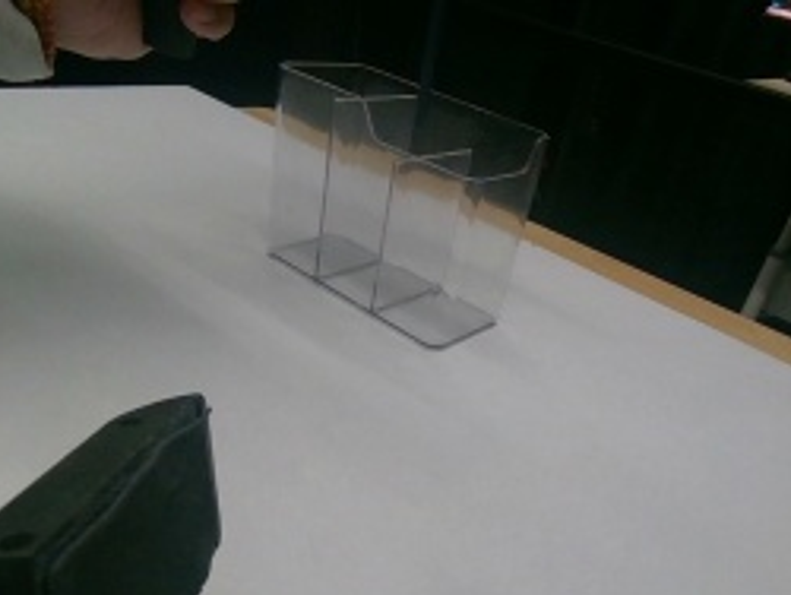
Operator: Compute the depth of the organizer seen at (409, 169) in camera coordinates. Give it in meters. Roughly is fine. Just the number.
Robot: 0.30
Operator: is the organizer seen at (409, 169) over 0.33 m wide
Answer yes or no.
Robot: no
